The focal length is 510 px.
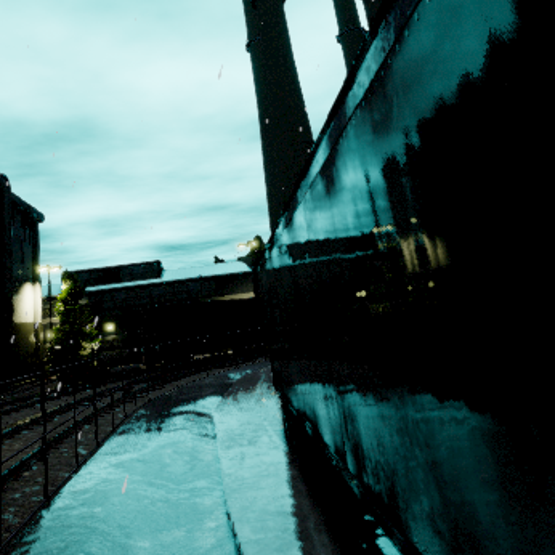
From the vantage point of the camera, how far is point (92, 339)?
47.2m

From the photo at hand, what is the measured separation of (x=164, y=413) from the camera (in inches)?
706

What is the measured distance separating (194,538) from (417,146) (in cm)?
741

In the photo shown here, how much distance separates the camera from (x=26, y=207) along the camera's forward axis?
44.5 meters

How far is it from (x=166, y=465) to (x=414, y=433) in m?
9.83

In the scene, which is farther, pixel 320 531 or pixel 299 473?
pixel 299 473

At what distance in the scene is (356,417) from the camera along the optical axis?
14.4ft

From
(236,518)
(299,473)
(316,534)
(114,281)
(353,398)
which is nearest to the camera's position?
(353,398)

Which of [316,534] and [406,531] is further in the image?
[316,534]

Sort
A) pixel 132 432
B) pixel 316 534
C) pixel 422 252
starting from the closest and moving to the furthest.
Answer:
pixel 422 252 < pixel 316 534 < pixel 132 432

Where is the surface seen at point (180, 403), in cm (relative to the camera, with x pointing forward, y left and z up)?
(1984, 368, -452)

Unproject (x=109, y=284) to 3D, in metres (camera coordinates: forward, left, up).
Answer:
(55.50, 18.45, -0.68)

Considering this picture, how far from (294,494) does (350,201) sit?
18.7ft

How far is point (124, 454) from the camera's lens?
1233 cm

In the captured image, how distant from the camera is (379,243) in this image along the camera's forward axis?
119 inches

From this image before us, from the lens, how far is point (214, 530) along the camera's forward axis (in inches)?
326

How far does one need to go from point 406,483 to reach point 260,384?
18362 mm

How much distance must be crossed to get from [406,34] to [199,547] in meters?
7.45

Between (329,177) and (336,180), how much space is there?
0.62ft

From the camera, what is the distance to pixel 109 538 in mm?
7653

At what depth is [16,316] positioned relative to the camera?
143 feet

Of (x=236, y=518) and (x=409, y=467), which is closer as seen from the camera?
(x=409, y=467)

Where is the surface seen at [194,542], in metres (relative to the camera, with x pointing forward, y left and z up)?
(7.88, 1.21, -3.63)
